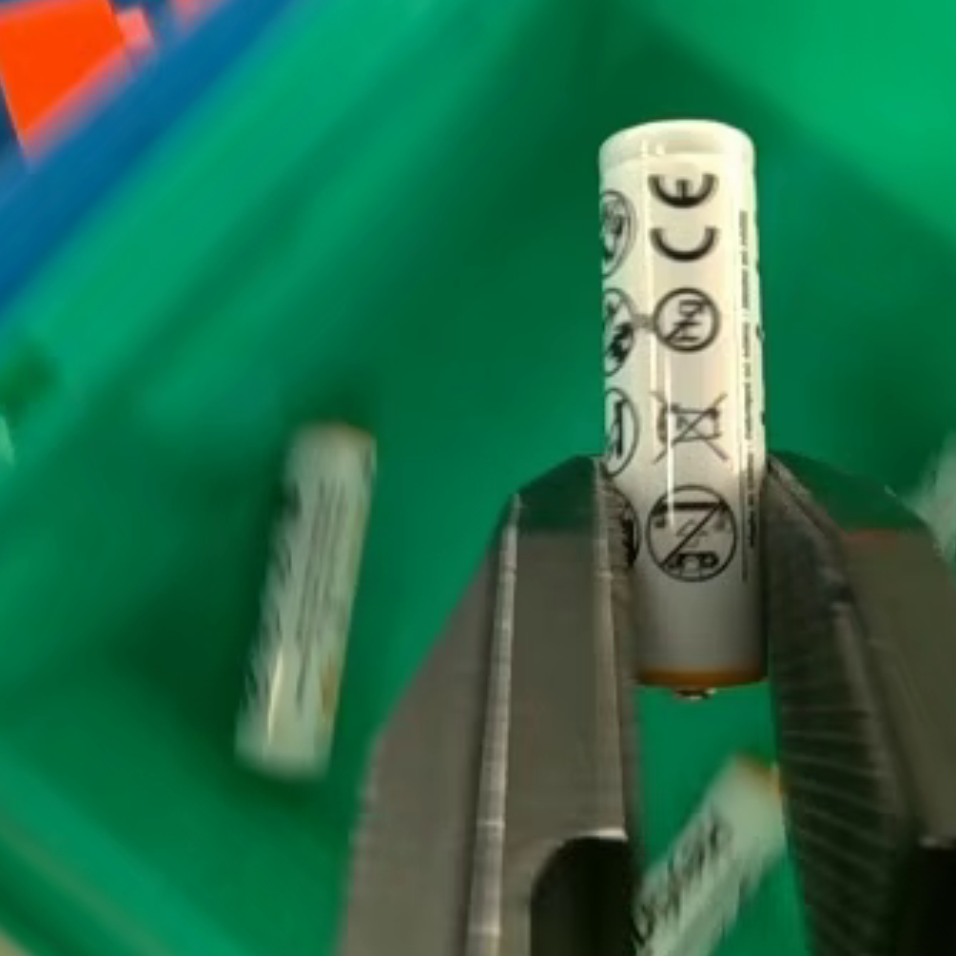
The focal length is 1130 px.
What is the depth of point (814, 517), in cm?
7.9
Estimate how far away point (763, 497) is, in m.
0.091
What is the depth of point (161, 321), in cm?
10.9
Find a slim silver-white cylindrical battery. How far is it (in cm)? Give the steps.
Location: (683, 406)
Endpoints: (681, 121), (687, 691)
Apparent span = √((687 − 681)² + (691 − 121)²) = 570 px
Actual span ≈ 4.8 cm
Depth = focal length × actual span ÷ apparent span = 1130 × 4.8 ÷ 570 = 9.5 cm
